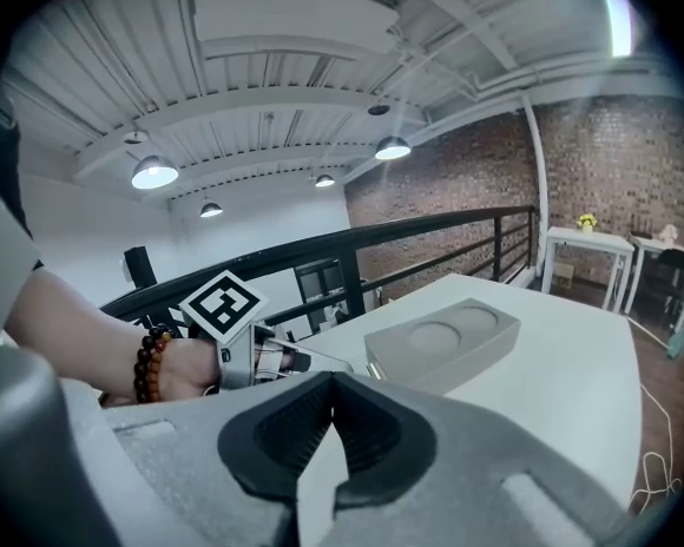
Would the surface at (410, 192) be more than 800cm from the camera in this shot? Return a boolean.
false
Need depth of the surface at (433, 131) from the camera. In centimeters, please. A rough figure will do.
271
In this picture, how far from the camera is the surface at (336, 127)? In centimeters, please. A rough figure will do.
310
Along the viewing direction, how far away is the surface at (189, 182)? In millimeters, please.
3338
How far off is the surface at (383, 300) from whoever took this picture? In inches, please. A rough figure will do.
229
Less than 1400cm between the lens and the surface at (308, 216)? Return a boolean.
true
